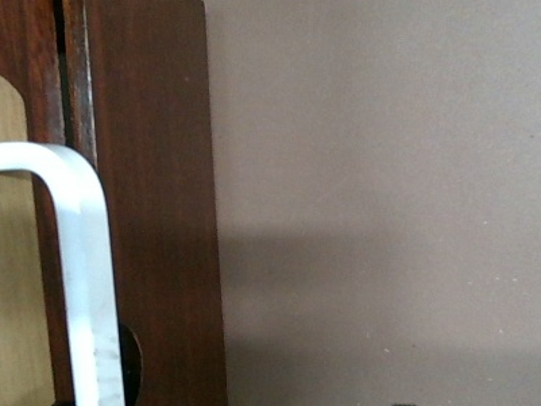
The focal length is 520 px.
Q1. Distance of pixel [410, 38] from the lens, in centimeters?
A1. 25

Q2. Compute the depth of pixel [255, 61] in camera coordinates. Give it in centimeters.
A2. 28

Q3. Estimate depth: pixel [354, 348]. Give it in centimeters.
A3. 27

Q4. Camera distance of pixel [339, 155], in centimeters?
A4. 27

